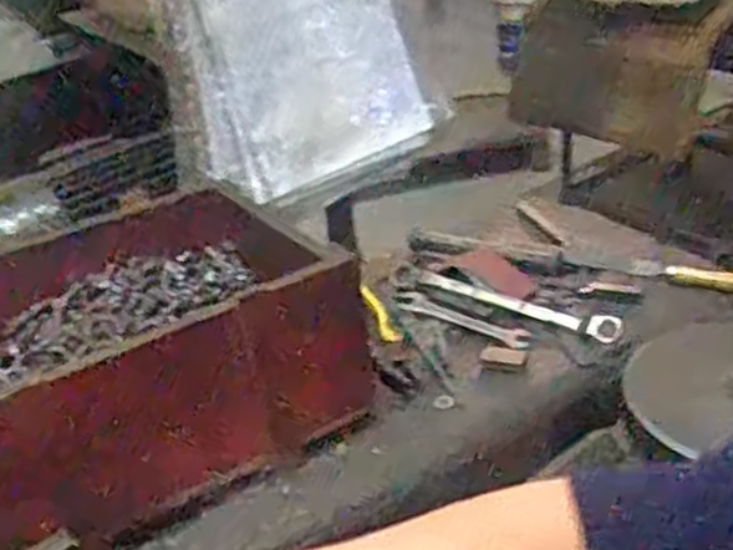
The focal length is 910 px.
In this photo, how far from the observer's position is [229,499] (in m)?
0.737

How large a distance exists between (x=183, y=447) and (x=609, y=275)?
45.5cm

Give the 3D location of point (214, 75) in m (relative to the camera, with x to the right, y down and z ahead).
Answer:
(-0.152, -0.200, 0.922)

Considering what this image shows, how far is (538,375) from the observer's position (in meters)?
0.824

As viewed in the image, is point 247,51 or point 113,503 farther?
point 247,51

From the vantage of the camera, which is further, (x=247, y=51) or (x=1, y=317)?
(x=247, y=51)

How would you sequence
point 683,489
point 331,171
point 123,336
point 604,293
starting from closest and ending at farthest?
point 683,489, point 123,336, point 604,293, point 331,171

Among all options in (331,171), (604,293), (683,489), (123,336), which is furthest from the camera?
(331,171)

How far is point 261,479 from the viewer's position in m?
0.749

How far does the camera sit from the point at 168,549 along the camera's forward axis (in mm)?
707

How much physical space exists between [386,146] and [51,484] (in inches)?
20.43

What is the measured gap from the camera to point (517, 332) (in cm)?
87.3

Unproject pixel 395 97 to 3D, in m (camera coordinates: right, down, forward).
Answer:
(0.032, -0.199, 1.029)

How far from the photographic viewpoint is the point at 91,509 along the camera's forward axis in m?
0.694

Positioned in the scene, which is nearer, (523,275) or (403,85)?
(523,275)

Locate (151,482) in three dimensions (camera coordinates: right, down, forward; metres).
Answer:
(-0.171, 0.165, 0.726)

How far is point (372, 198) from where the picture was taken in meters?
1.051

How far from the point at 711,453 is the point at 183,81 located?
593 mm

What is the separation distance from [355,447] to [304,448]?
0.142 feet

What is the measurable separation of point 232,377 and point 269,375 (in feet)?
0.110

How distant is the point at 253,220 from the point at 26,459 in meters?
0.376

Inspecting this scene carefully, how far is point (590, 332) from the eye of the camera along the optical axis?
853 millimetres

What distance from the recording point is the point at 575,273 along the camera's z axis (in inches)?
37.08
